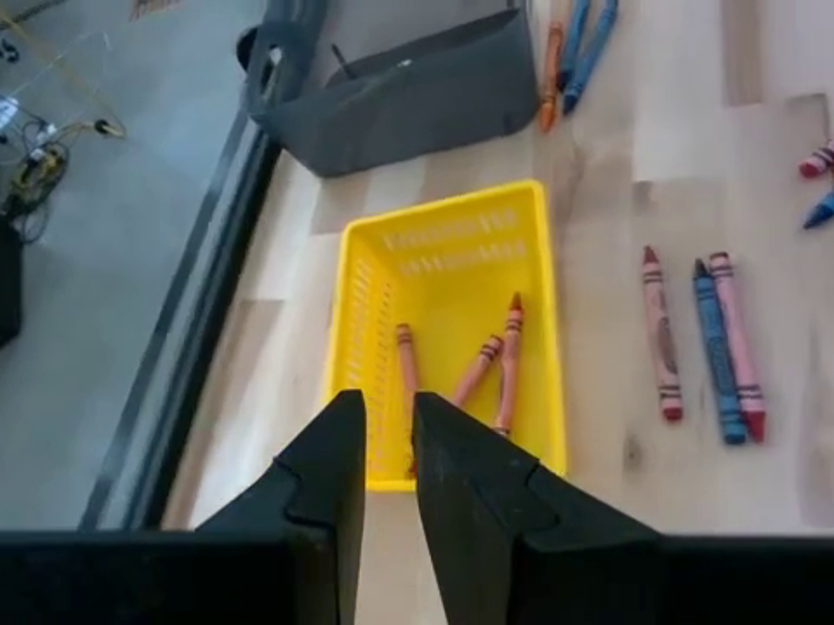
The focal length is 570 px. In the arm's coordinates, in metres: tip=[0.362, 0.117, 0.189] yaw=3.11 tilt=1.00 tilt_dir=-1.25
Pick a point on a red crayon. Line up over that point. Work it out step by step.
Red crayon: at (664, 356)
Going straight down, the gripper lands at: (568, 560)
Offset right in the picture ≈ 0.063 m
Offset up in the picture ≈ 0.082 m
Picture right, in the arm's axes = (cos(yaw), sin(yaw)) = (cos(3.11), sin(3.11)) = (-1.000, 0.032)
Picture up, in the arm's axes = (-sin(yaw), cos(yaw)) = (-0.032, -1.000)
Move = offset right * picture right + offset up * picture up = 0.063 * (-1.000, 0.032) + 0.082 * (-0.032, -1.000) = (-0.066, -0.080) m
Target = tip + move = (0.362, 0.117) + (-0.066, -0.080) = (0.296, 0.037) m
Length of the move = sqrt((-0.066)^2 + (-0.080)^2) = 0.104 m
Lined up before the move (within 0.02 m)? 0.104 >= 0.02, so no
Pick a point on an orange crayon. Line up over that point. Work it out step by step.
Orange crayon: at (490, 349)
Going straight down, the gripper lands at: (568, 560)
Offset right in the picture ≈ -0.015 m
Offset up in the picture ≈ 0.106 m
Picture right, in the arm's axes = (cos(yaw), sin(yaw)) = (cos(3.11), sin(3.11)) = (-1.000, 0.032)
Picture up, in the arm's axes = (-sin(yaw), cos(yaw)) = (-0.032, -1.000)
Move = offset right * picture right + offset up * picture up = -0.015 * (-1.000, 0.032) + 0.106 * (-0.032, -1.000) = (0.012, -0.106) m
Target = tip + move = (0.362, 0.117) + (0.012, -0.106) = (0.374, 0.011) m
Length of the move = sqrt(0.012^2 + (-0.106)^2) = 0.107 m
Lined up before the move (within 0.02 m)? 0.107 >= 0.02, so no
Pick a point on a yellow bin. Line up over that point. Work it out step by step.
Yellow bin: at (440, 259)
Going straight down, the gripper lands at: (568, 560)
Offset right in the picture ≈ -0.033 m
Offset up in the picture ≈ 0.165 m
Picture right, in the arm's axes = (cos(yaw), sin(yaw)) = (cos(3.11), sin(3.11)) = (-1.000, 0.032)
Picture up, in the arm's axes = (-sin(yaw), cos(yaw)) = (-0.032, -1.000)
Move = offset right * picture right + offset up * picture up = -0.033 * (-1.000, 0.032) + 0.165 * (-0.032, -1.000) = (0.028, -0.166) m
Target = tip + move = (0.362, 0.117) + (0.028, -0.166) = (0.390, -0.049) m
Length of the move = sqrt(0.028^2 + (-0.166)^2) = 0.168 m
Lined up before the move (within 0.02 m)? 0.168 >= 0.02, so no
